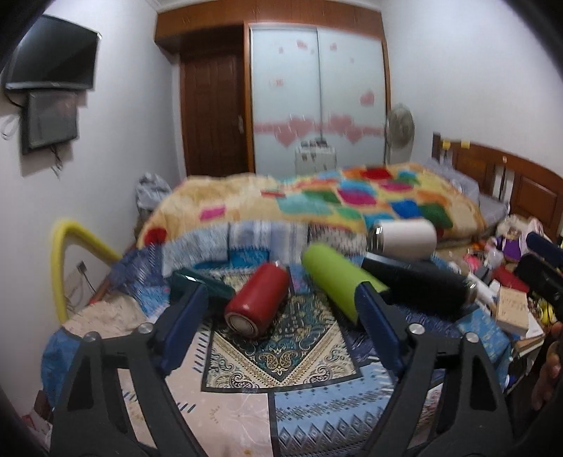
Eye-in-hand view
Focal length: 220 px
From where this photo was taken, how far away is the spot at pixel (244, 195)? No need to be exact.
The camera is 78cm from the spot at pixel (244, 195).
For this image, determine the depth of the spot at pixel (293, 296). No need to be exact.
Maybe 34cm.
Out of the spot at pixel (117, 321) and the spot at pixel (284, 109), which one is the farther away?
My answer is the spot at pixel (284, 109).
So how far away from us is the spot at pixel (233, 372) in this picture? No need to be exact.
Roughly 21cm from the viewpoint.
